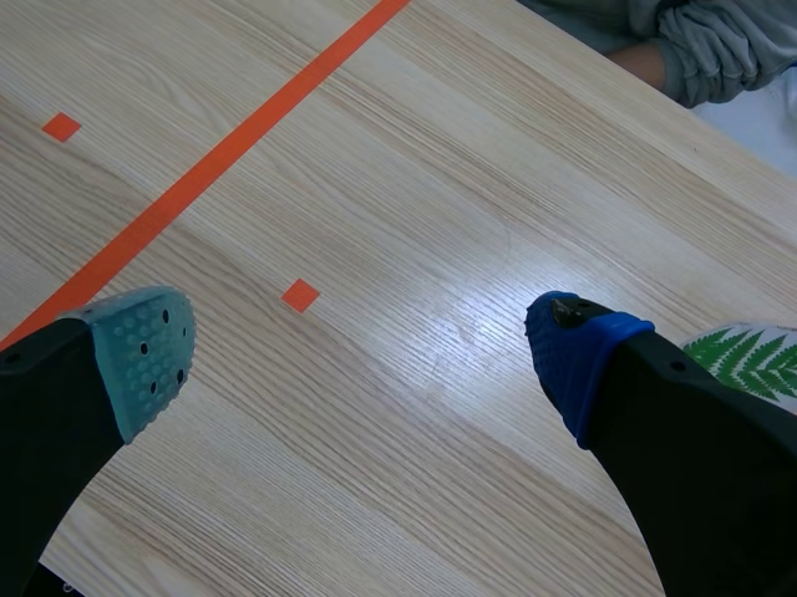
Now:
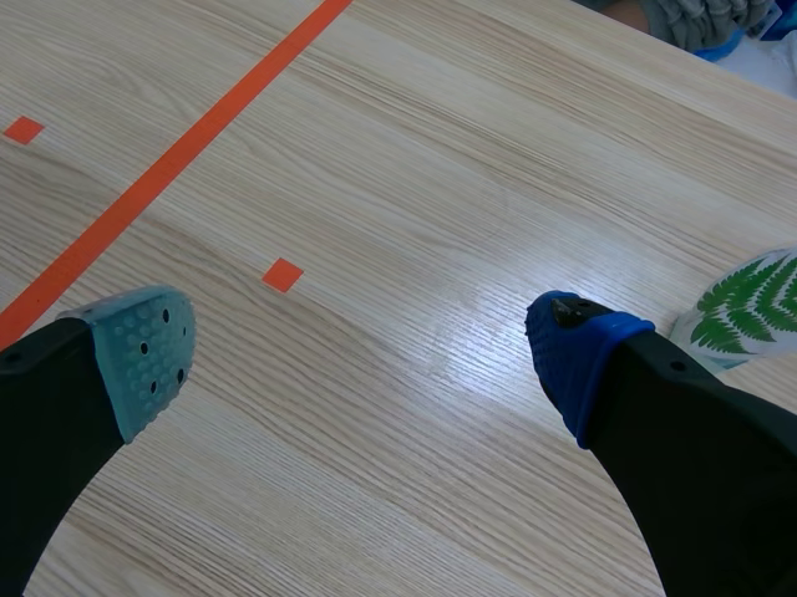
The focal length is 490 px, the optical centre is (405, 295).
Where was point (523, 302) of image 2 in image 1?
[516, 341]
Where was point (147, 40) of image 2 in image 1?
[184, 45]
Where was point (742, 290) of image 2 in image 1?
[708, 355]
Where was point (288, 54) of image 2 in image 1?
[319, 74]
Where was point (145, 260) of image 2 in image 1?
[173, 269]
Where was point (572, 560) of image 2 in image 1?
[534, 575]
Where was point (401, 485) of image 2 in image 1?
[393, 499]
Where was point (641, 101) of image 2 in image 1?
[643, 156]
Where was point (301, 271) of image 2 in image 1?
[318, 293]
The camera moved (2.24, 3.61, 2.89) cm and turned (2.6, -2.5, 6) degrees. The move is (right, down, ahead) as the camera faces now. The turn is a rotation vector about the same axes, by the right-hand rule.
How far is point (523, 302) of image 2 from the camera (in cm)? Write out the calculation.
Match in image 1: (516, 341)
Lens distortion: small
With the camera's turn undone = (516, 341) rotated by (-2.6, 2.5, -6) degrees = (545, 351)
Parallax in y = 351 - 302 = 49 px
Pixels from centre = 351 - 295 = 56 px
Depth = (focal length * move down - pixels from centre * move ahead) / parallax = (490 * 3.61 - 56 * 2.89) / 49 = (1768.9 - 161.84) / 49 = 1607.06 / 49 = 32.8 cm
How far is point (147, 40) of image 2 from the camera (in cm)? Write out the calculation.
Match in image 1: (184, 45)
Lens distortion: small
With the camera's turn undone = (184, 45) rotated by (-2.6, 2.5, -6) degrees = (191, 99)
Parallax in y = 99 - 40 = 59 px
Pixels from centre = 99 - 295 = -196 px
Depth = (focal length * move down - pixels from centre * move ahead) / parallax = (490 * 3.61 - (-196) * 2.89) / 59 = (1768.9 - (-566.44)) / 59 = 2335.34 / 59 = 39.6 cm
